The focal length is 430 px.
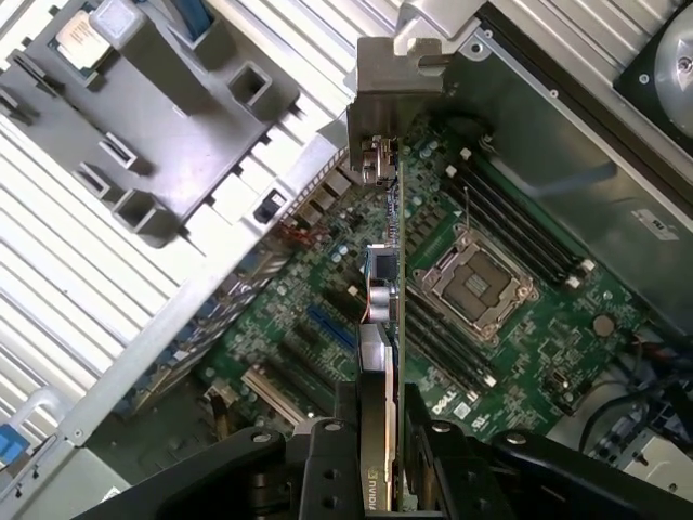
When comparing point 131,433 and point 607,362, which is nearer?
point 131,433

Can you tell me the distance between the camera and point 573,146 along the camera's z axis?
267mm

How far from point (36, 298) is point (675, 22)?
25.70 inches

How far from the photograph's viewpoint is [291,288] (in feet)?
1.27

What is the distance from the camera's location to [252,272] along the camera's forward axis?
0.913 ft

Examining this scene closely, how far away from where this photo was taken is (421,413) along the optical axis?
5.21 inches

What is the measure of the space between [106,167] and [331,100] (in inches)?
8.67

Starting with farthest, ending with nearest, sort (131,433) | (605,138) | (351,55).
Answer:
(351,55), (131,433), (605,138)

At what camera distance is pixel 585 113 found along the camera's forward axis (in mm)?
238

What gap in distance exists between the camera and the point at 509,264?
388mm

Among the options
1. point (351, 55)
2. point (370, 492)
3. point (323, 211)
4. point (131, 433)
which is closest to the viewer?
point (370, 492)

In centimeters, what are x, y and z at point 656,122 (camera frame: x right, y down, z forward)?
(29.8, -13.6, 40.8)

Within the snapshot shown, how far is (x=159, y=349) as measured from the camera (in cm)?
24.0

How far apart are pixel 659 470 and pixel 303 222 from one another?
13.01 inches

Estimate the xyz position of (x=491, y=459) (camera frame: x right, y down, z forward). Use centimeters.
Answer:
(3.9, 5.2, 11.4)

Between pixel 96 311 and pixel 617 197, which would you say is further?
pixel 96 311

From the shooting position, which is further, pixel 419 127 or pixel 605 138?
pixel 419 127

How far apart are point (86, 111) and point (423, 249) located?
0.34 m

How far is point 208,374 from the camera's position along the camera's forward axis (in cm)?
38.7

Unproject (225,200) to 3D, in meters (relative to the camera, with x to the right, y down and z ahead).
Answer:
(-0.116, -0.060, 0.407)

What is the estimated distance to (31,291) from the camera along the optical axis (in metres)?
0.41

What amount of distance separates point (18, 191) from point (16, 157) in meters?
0.03

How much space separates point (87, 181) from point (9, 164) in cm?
9.8
